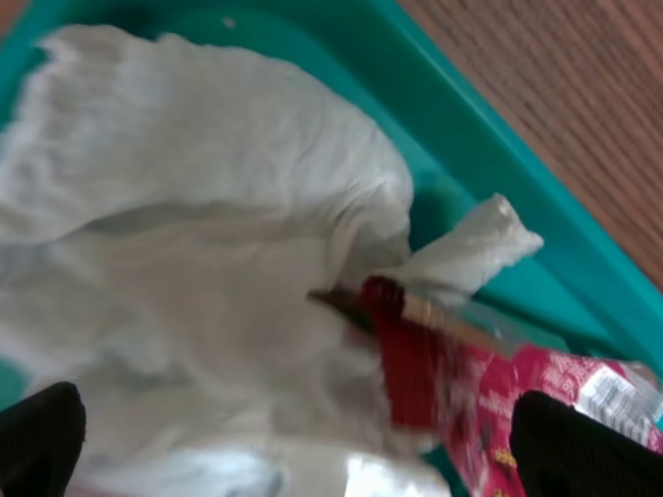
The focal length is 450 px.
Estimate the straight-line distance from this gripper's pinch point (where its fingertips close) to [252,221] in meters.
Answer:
0.044

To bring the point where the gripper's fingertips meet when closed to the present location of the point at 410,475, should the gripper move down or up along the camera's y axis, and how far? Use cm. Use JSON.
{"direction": "down", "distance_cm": 2.0}

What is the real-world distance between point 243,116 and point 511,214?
0.206 ft

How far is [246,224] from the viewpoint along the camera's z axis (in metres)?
0.107

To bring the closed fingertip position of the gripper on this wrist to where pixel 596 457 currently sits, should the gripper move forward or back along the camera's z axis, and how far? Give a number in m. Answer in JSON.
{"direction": "back", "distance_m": 0.022}

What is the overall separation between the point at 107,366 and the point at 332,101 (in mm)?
83

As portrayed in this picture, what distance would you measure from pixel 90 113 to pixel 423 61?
0.237ft

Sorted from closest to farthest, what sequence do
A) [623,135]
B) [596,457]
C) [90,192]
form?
[596,457] < [90,192] < [623,135]

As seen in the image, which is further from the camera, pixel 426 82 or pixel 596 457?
pixel 426 82

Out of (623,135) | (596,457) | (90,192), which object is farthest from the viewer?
(623,135)

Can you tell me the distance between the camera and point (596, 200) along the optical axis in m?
0.138

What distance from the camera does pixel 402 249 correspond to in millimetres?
119

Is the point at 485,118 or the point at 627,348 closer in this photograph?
the point at 485,118

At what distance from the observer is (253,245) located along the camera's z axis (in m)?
0.106

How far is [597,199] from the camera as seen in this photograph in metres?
0.138

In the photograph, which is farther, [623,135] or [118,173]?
[623,135]

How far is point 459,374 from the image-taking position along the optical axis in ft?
0.324

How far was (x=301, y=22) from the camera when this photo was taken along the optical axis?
10.5 centimetres

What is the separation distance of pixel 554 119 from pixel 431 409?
0.088m

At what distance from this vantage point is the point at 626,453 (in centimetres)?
6.9

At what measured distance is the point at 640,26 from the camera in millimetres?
125

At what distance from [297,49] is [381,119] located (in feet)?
0.089

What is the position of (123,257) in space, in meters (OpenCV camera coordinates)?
(-0.049, 0.002, 0.102)

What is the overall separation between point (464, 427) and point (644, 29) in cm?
11.5

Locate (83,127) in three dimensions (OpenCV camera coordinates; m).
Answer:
(-0.053, -0.026, 0.091)

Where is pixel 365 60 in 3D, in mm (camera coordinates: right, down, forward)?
(8, -44, 106)

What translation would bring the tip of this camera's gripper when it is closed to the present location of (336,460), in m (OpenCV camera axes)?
(0.009, 0.014, 0.006)
